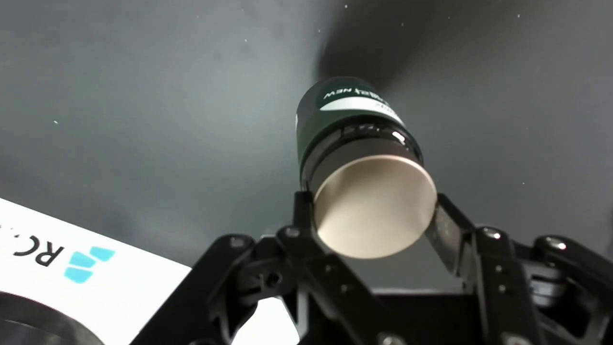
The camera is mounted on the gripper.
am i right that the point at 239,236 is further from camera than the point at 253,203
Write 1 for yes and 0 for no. 0
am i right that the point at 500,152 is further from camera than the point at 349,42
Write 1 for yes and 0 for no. 1
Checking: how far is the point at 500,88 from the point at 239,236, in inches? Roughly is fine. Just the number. 11
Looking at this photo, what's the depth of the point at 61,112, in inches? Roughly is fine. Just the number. 13
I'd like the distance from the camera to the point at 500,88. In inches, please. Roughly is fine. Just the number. 12
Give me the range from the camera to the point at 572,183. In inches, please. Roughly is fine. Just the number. 13
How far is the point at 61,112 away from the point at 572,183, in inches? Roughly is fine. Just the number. 19
